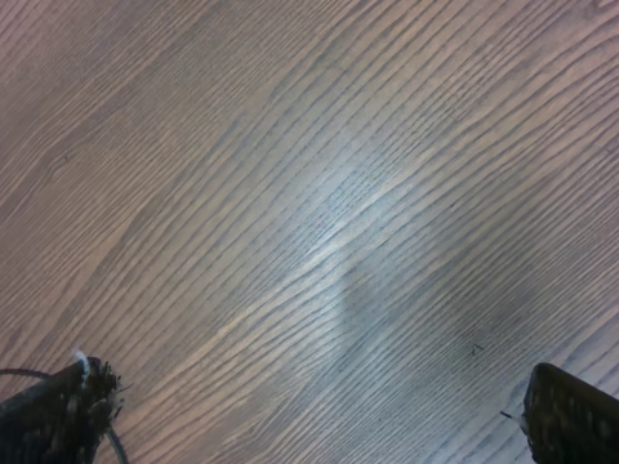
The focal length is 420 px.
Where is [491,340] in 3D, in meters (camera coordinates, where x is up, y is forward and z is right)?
(-0.077, 0.288, 0.128)

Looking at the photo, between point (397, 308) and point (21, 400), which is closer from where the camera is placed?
point (21, 400)

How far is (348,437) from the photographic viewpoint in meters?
0.31

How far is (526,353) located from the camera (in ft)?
0.93

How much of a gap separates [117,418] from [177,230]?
0.535 feet

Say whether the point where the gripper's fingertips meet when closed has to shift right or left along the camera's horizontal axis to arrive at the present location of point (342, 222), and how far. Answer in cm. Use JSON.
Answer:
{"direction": "right", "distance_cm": 2.2}

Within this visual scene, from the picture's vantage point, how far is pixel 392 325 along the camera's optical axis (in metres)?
0.30

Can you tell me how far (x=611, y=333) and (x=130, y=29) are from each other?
44.0 centimetres

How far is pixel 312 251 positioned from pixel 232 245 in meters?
0.07

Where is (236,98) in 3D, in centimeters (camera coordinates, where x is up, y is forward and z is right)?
(10.7, 33.7, -5.8)

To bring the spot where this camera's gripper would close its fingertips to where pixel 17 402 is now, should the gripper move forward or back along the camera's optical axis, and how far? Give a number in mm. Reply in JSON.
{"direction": "back", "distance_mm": 22}

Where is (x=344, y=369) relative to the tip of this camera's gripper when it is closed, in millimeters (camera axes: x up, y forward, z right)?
(-67, 215, 23)

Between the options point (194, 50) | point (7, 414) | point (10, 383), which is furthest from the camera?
point (10, 383)

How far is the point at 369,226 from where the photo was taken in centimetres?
31.0

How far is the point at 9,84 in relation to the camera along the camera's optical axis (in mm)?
386

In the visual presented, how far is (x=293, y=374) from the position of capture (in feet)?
1.04

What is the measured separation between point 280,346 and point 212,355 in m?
0.06

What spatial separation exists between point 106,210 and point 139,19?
165mm

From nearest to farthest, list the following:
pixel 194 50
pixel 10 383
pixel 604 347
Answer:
pixel 604 347 → pixel 194 50 → pixel 10 383

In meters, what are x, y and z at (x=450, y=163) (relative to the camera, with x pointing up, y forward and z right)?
(0.050, 0.299, 0.102)

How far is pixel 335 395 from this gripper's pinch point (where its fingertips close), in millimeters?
233

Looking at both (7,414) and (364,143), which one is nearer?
(7,414)

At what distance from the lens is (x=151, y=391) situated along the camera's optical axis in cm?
34.3

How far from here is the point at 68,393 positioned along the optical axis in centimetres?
8.2

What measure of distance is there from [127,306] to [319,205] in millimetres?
181

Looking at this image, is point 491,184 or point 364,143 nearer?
point 491,184

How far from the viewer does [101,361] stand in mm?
353
